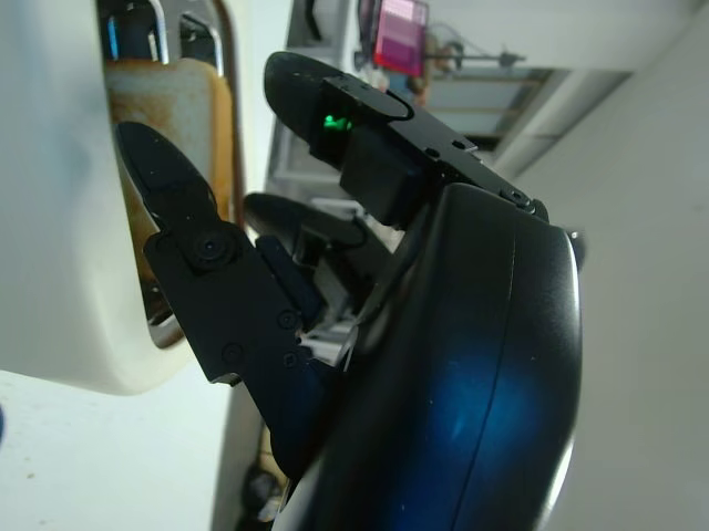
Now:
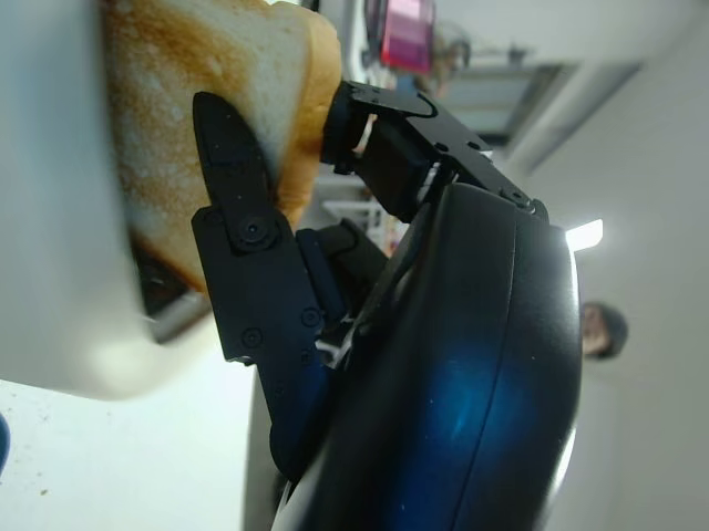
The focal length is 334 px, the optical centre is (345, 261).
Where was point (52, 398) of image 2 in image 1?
[41, 388]
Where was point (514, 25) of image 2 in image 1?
[508, 30]
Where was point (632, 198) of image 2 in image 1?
[615, 204]
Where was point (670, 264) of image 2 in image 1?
[649, 270]
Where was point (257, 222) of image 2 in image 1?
moved
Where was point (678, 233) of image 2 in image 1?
[658, 240]
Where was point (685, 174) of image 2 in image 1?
[667, 182]
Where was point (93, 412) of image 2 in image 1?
[80, 402]
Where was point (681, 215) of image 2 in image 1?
[662, 222]
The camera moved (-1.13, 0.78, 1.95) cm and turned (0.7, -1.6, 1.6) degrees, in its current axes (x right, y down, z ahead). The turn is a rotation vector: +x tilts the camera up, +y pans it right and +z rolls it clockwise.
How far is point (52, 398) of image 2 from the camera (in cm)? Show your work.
Match in image 1: (41, 388)
Lens distortion: small
Without the rotation = (41, 388) rotated by (-0.7, 1.6, -1.6) degrees = (60, 398)
Disparity in x = 60 - 52 = 8 px, too small to triangulate
Estimated depth ≈ 23.4 cm
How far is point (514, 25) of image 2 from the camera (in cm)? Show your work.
Match in image 1: (508, 30)
Lens distortion: small
Without the rotation = (508, 30) rotated by (-0.7, 1.6, -1.6) degrees = (512, 28)
Disparity in y = 28 - 25 = 3 px, too small to triangulate
Estimated depth ≈ 268.1 cm
